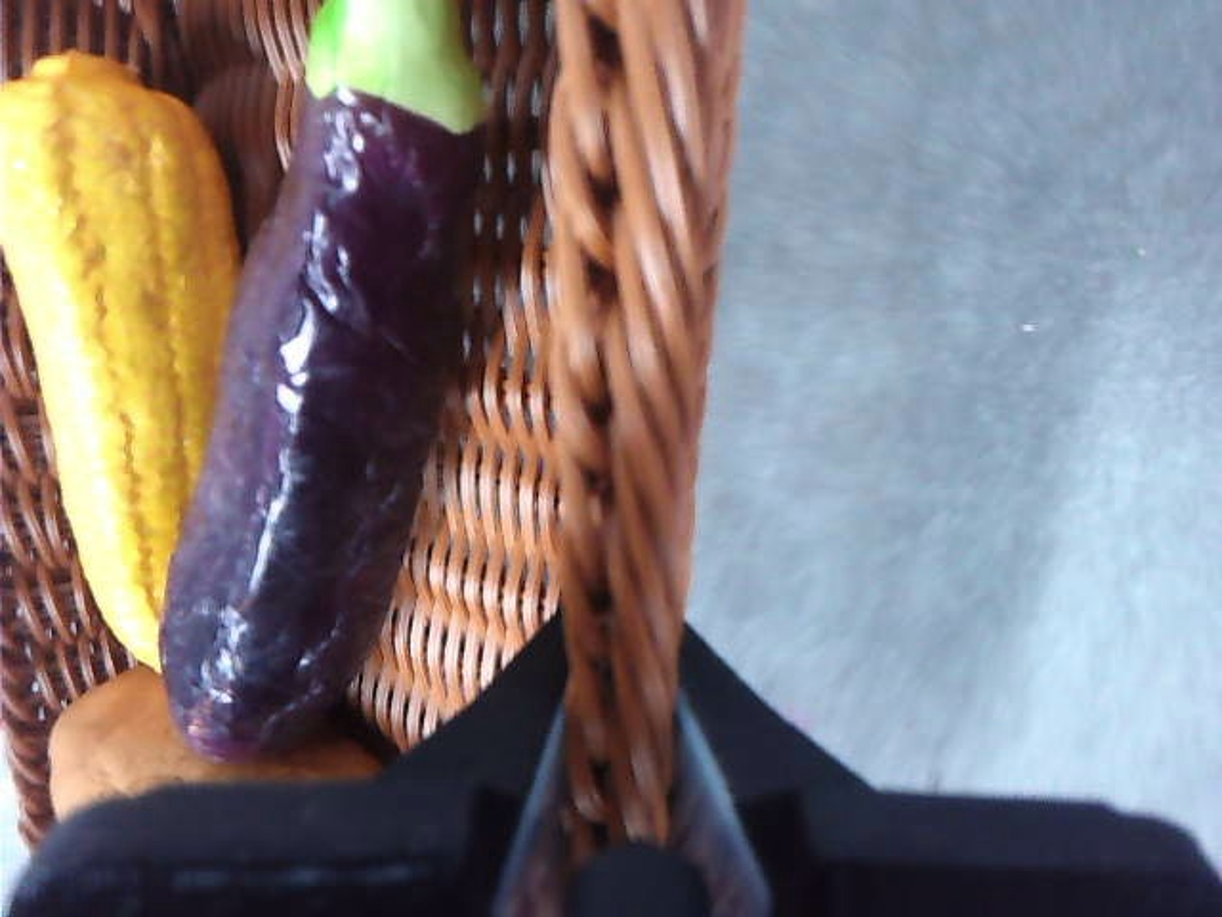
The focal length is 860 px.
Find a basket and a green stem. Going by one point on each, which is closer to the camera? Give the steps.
Basket: at (600, 467), depth ≈ 9.6 cm
Green stem: at (396, 52), depth ≈ 12.5 cm
Depths: 9.6 < 12.5
Closer to the camera: basket
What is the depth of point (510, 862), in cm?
7.0
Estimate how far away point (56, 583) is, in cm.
21.0
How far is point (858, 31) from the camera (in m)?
0.20
